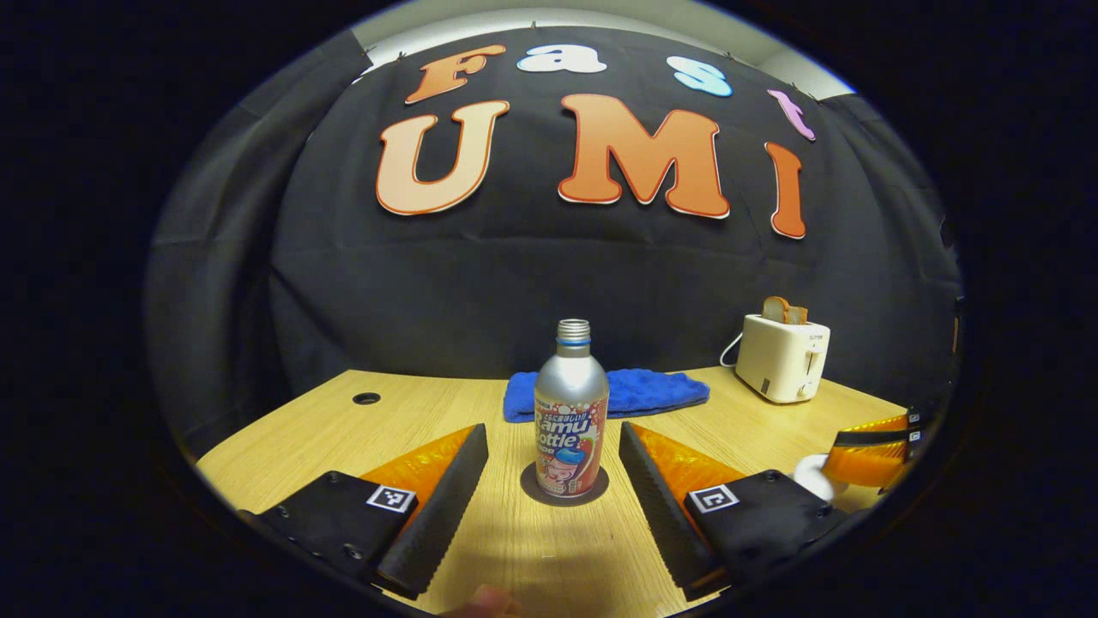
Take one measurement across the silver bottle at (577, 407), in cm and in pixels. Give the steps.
Actual span ~ 5.0 cm
Opposite edges: (535, 407), (606, 407)
Span in the image = 606 - 535 = 71 px
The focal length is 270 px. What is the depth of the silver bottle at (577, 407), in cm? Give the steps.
Distance = focal length * actual span / span in the image = 270 * 5.0 / 71 = 19.0 cm
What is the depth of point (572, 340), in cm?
19.2
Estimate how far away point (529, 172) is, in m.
0.44
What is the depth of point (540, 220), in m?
0.46
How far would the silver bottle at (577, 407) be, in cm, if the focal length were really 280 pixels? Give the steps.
Distance = focal length * actual span / span in the image = 280 * 5.0 / 71 = 19.7 cm
